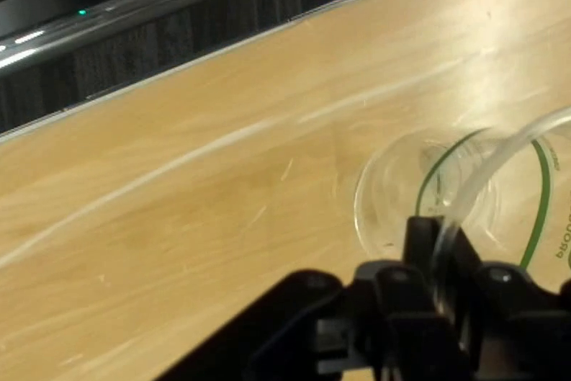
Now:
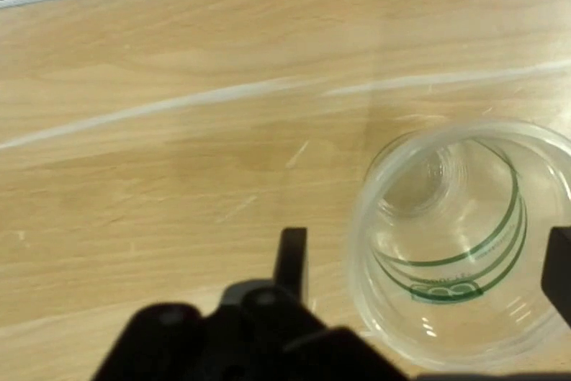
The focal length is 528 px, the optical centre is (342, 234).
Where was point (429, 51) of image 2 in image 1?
[358, 78]
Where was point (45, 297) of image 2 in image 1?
[127, 322]
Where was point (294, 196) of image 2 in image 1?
[293, 199]
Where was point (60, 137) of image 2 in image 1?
[120, 197]
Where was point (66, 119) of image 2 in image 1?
[122, 183]
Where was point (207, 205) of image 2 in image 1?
[233, 221]
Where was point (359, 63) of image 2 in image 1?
[314, 96]
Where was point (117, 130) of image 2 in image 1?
[159, 182]
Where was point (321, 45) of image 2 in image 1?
[287, 91]
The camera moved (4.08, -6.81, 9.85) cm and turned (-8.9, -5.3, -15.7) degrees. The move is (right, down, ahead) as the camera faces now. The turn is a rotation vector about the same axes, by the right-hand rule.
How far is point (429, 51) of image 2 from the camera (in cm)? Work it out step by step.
Match in image 1: (358, 78)
Lens distortion: small
With the camera's turn undone = (358, 78) rotated by (8.9, 5.3, 15.7) degrees = (466, 1)
Disparity in y = 1 - 51 = -50 px
Pixels from centre = 1 - 234 = -233 px
Depth = (focal length × move down - pixels from centre × move ahead) / disparity = (528 × (-6.81) - (-233) × 9.85) / (-50) = (-3595.68 - (-2295.05)) / (-50) = -1300.63 / (-50) = 26.0 cm
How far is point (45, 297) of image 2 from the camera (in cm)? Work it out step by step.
Match in image 1: (127, 322)
Lens distortion: small
With the camera's turn undone = (127, 322) rotated by (8.9, 5.3, 15.7) degrees = (178, 186)
Disparity in x = 178 - 45 = 133 px
Pixels from centre = 178 - 342 = -164 px
Depth = (focal length × move right - pixels from centre × move ahead) / disparity = (528 × 4.08 - (-164) × 9.85) / 133 = (2154.24 - (-1615.4)) / 133 = 3769.64 / 133 = 28.3 cm
